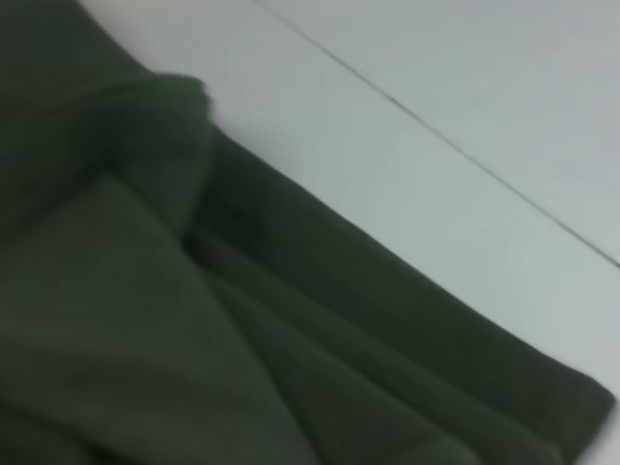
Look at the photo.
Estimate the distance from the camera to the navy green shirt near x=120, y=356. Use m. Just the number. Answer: 0.213
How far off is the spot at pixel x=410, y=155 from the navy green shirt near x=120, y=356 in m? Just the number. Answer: 0.151
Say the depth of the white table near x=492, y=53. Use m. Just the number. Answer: 0.368
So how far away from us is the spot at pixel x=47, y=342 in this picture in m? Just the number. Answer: 0.210
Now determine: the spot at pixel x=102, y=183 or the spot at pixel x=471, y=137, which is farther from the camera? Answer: spot at pixel x=471, y=137
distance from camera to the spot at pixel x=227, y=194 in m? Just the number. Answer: 0.297
